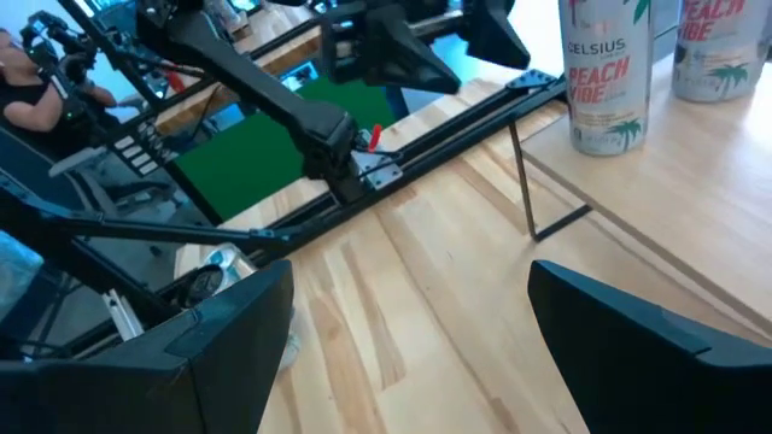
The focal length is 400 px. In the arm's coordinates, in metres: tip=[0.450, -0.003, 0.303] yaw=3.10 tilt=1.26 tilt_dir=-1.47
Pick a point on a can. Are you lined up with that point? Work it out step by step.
Can: pixel (607, 28)
Spot straight below the gripper: below the image
Gap right in the image ≈ 0.123 m
Gap up in the image ≈ 0.186 m
Image right, in the arm's axes = (cos(yaw), sin(yaw)) = (cos(3.10), sin(3.10)) = (-0.999, 0.042)
Image up, in the arm's axes = (-sin(yaw), cos(yaw)) = (-0.042, -0.999)
Move = gap right * image right + gap up * image up = 0.123 * (-0.999, 0.042) + 0.186 * (-0.042, -0.999) = (-0.131, -0.181) m
Goal = tip + move = (0.450, -0.003) + (-0.131, -0.181) = (0.319, -0.184) m
Length of the move = sqrt((-0.131)^2 + (-0.181)^2) = 0.223 m
Lined up (within 0.02 m)? 0.223 >= 0.02, so no
